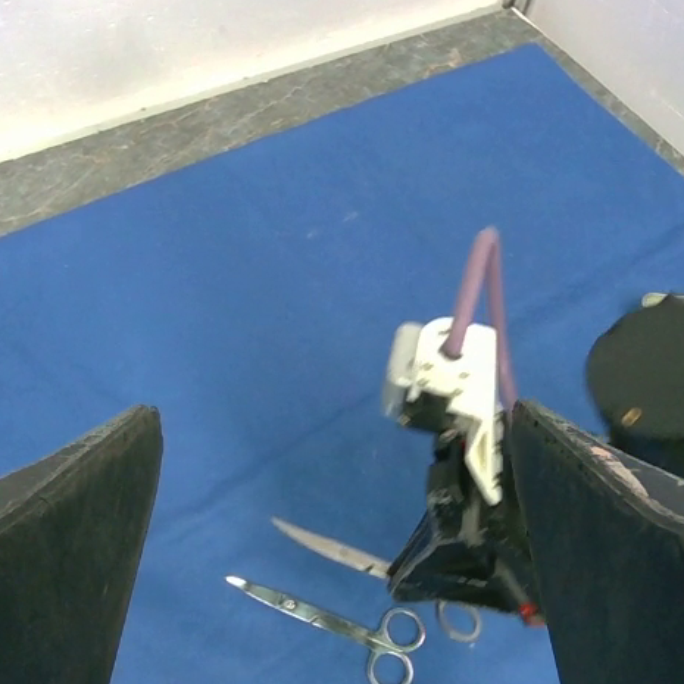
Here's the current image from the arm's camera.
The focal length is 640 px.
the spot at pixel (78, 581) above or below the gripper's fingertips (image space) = below
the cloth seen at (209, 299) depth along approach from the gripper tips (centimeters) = 28.5
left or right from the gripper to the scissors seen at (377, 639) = right
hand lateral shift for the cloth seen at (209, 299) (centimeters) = 10.8 left
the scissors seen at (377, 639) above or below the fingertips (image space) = below
